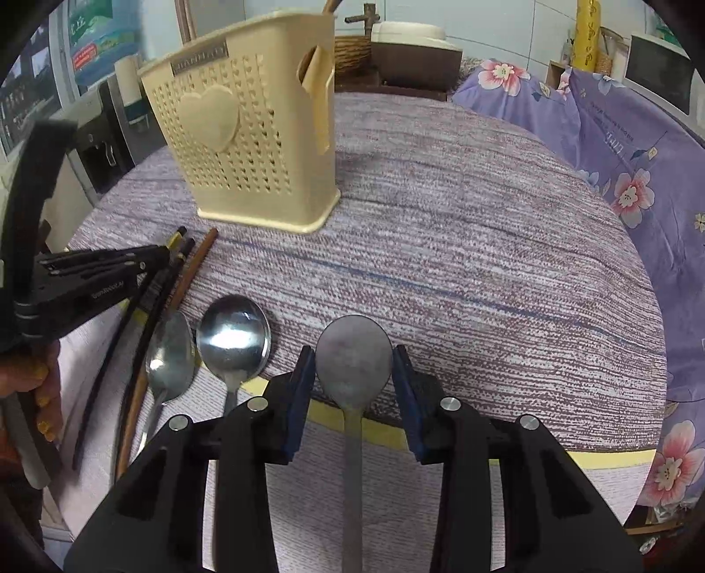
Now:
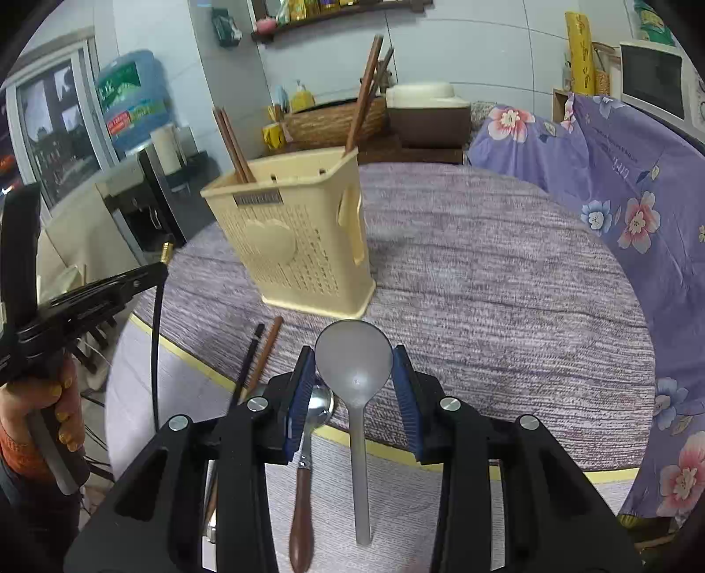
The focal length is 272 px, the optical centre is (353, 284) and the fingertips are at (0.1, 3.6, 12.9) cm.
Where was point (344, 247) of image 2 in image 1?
[304, 120]
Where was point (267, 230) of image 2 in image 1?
[204, 102]
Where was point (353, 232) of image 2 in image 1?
[318, 107]
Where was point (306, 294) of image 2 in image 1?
[248, 196]
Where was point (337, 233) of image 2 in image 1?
[295, 95]
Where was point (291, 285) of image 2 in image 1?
[230, 183]
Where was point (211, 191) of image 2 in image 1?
[148, 68]
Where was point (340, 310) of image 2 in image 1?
[292, 220]
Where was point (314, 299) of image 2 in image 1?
[259, 205]
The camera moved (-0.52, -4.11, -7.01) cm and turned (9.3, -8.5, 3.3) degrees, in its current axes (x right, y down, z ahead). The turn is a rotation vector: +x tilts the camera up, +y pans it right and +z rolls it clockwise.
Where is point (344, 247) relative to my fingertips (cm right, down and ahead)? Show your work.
In image 1: (304, 120)
Lens distortion: too large to triangulate
Estimated depth: about 22.3 cm
Right of the camera = (x - centre x) * depth / focal length = (344 - 353) * 22.3 / 272 = -0.7 cm
Down from the camera = (y - centre y) * depth / focal length = (247 - 284) * 22.3 / 272 = -3.0 cm
From the fingertips = (right, down, depth) - fingertips = (-0.7, -3.0, 22.3) - (0.1, 3.6, 12.9) = (-0.8, -6.6, 9.4) cm
Between the fingers? no
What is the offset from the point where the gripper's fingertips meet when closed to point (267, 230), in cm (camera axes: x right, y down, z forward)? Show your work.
In image 1: (204, 102)
Lens distortion: too large to triangulate
Estimated depth: about 22.1 cm
Right of the camera: about -7.4 cm
Down from the camera: about -4.6 cm
From the fingertips = (right, down, depth) - fingertips = (-7.4, -4.6, 22.1) - (0.1, 3.6, 12.9) = (-7.5, -8.2, 9.2) cm
Between the fingers? no
